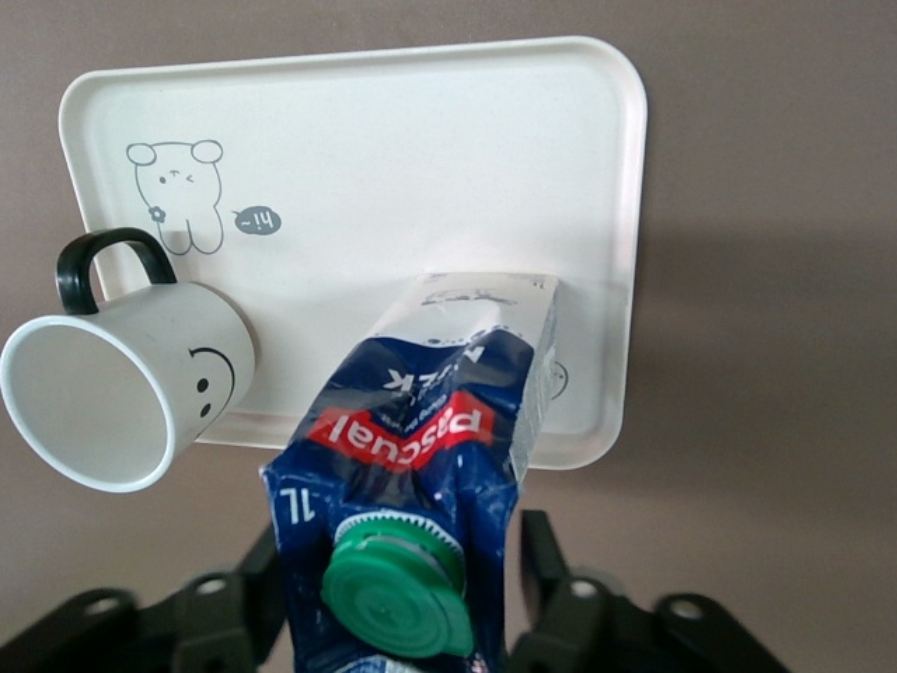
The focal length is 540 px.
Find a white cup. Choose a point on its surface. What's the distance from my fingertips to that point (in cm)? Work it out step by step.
Where the fingertips would meet: at (416, 536), depth ≈ 16.4 cm
White cup: at (114, 389), depth ≈ 30.9 cm
Forward = object depth - fingertip depth = 30.9 - 16.4 = 14.5 cm
Right of the fingertips ≈ -18.3 cm
Down from the fingertips ≈ -3.1 cm
Straight-line distance = √(forward² + right² + down²) = √(14.5² + (-18.3)² + (-3.1)²) = 23.6 cm
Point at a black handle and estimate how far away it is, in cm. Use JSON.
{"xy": [76, 258], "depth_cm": 25.5}
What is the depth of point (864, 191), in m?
0.243
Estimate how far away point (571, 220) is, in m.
0.267
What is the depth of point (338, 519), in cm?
12.2
